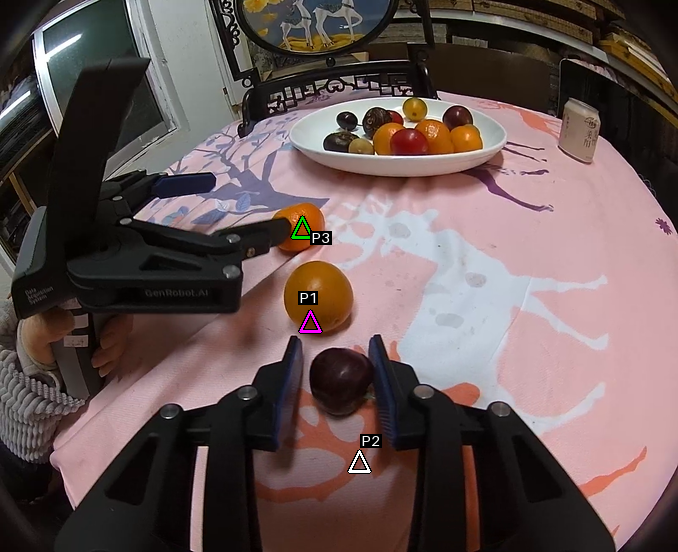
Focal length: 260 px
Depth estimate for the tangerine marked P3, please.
Approx. 6.6 in.
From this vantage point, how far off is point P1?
Approx. 4.9 in.
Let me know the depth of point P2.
Approx. 3.6 in.
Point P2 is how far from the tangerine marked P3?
Approx. 5.5 in.
